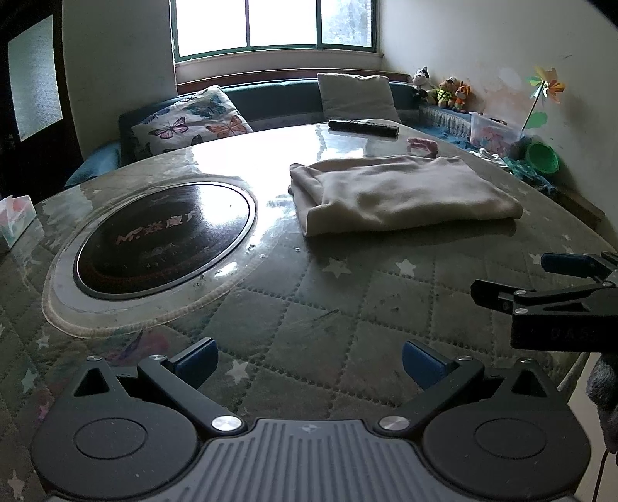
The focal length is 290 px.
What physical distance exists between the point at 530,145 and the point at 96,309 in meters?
2.115

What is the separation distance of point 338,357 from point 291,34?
301.9 centimetres

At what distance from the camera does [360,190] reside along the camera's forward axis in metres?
0.288

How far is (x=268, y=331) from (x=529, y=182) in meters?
1.625

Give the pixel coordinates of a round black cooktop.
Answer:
[162,239]

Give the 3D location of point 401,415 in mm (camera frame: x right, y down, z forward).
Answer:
(23, 37, 64)

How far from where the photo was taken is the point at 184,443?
0.049 m

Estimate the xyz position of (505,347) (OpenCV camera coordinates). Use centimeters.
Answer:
(14.2, 5.6, 17.0)

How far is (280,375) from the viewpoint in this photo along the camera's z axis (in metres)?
0.166

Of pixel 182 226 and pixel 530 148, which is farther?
pixel 530 148

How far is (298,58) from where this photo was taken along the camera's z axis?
7.037 ft

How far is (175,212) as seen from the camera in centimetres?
32.9

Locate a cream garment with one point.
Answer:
(402, 193)

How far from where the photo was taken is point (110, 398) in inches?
2.30

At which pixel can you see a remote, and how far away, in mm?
(363, 128), 595 mm

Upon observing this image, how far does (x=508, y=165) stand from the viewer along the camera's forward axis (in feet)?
4.080

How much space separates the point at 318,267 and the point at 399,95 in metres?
2.346

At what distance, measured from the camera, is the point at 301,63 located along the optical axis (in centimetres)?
218.5

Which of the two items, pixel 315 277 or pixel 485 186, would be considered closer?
pixel 315 277

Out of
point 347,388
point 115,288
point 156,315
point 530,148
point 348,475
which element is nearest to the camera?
point 348,475

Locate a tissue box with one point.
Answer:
(14, 222)

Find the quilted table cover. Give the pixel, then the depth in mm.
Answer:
[328, 305], 208 mm
